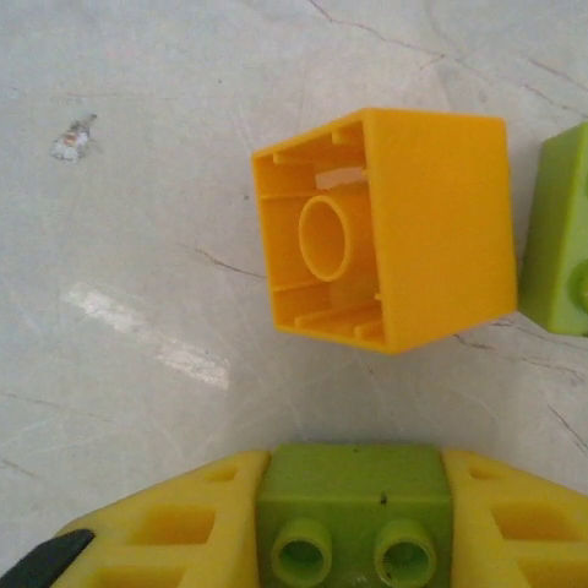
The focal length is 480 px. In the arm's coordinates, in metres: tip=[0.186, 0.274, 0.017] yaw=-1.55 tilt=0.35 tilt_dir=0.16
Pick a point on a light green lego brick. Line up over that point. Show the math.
Light green lego brick: at (352, 490)
Where the gripper would land: (353, 477)
Gap right in the image ≈ 0.000 m
Gap up in the image ≈ 0.006 m (as if seen from straight overhead; perspective puts the point's pixel below the landing spot)
Image right, in the arm's axes = (cos(yaw), sin(yaw)) = (cos(-1.55), sin(-1.55)) = (0.021, -1.000)
Image up, in the arm's axes = (-sin(yaw), cos(yaw)) = (1.000, 0.021)
Move = gap right * image right + gap up * image up = 0.000 * (0.021, -1.000) + 0.006 * (1.000, 0.021) = (0.006, 0.000) m
New position = tip + move = (0.186, 0.274) + (0.006, 0.000) = (0.192, 0.274) m
Length of the move = sqrt(0.006^2 + 0.000^2) = 0.006 m
Lined up already (within 0.02 m)? 0.006 < 0.02, so yes
